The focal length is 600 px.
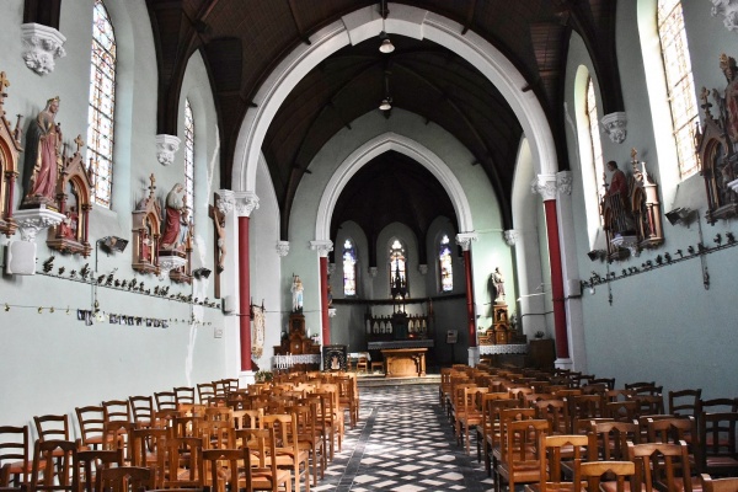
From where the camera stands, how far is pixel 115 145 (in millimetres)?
10484

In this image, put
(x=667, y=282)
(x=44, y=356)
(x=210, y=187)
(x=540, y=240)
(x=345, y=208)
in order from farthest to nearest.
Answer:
(x=345, y=208)
(x=540, y=240)
(x=210, y=187)
(x=667, y=282)
(x=44, y=356)

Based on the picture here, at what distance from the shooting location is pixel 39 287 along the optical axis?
24.8 ft

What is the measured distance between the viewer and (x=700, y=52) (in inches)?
327

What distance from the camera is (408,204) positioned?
32.3 metres

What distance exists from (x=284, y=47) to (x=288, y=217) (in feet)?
25.4

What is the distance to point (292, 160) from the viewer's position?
71.9 feet

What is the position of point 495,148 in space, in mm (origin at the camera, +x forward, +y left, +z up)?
(21734, -4595, 3564)

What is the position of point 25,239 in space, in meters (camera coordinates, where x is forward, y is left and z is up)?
(7.12, 4.10, 0.08)

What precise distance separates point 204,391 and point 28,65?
7171mm

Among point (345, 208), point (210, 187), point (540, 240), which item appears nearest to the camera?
point (210, 187)

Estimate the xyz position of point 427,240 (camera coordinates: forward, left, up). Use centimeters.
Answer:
(3291, -322, 31)

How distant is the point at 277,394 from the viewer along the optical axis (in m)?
9.20

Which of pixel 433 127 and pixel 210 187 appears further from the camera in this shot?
pixel 433 127

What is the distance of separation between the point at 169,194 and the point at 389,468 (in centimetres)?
671

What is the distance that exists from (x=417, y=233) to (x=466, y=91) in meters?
13.4

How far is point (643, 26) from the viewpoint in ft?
33.7

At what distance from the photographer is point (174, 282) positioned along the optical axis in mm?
12086

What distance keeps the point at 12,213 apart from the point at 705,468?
7655 millimetres

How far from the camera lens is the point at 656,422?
477 centimetres

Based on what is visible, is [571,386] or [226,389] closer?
[571,386]

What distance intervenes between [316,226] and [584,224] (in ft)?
37.9
